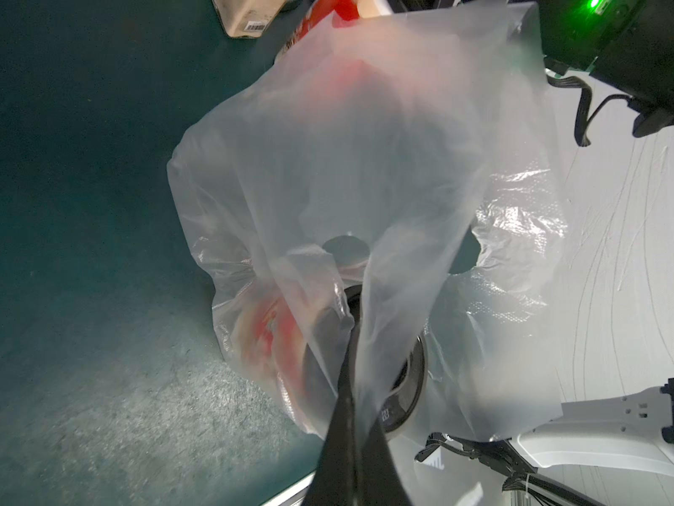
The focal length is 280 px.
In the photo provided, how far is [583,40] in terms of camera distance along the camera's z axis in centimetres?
13.4

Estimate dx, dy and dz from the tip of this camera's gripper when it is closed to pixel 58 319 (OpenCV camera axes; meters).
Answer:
(-0.201, -0.005, 0.116)

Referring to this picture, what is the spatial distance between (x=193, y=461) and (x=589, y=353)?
2.428ft

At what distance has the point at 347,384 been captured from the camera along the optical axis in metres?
0.09

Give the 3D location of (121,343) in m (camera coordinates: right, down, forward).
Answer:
(-0.168, 0.066, 0.233)

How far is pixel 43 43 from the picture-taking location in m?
0.21

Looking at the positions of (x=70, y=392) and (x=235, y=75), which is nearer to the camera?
(x=70, y=392)

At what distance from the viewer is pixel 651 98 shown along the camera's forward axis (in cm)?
12.8

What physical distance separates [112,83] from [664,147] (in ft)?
2.69

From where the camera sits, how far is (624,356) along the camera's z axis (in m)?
0.54

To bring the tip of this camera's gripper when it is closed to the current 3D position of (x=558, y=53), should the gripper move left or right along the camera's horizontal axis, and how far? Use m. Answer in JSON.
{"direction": "right", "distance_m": 0.111}

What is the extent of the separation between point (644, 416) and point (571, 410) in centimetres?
6.7

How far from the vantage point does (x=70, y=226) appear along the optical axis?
8.51 inches

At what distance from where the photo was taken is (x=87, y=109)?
0.22 metres

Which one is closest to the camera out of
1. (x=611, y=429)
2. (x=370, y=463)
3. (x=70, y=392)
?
(x=370, y=463)

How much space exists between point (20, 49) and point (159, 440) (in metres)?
0.29

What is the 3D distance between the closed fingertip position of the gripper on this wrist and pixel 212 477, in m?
0.26

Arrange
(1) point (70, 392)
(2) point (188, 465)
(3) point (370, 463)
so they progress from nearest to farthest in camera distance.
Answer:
(3) point (370, 463), (1) point (70, 392), (2) point (188, 465)

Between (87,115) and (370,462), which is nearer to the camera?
(370,462)

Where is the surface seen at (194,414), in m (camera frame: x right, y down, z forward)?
(-0.127, 0.135, 0.264)

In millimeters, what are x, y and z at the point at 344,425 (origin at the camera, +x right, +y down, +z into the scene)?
(2, 43, 76)

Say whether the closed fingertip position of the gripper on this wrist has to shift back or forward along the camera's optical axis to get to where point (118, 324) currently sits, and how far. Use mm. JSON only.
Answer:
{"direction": "forward", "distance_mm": 136}

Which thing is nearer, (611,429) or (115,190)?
(115,190)

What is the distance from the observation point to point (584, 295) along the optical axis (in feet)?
1.91

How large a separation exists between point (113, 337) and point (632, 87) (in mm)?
365

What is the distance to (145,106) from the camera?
0.806 ft

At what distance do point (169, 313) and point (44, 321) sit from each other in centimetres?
7.4
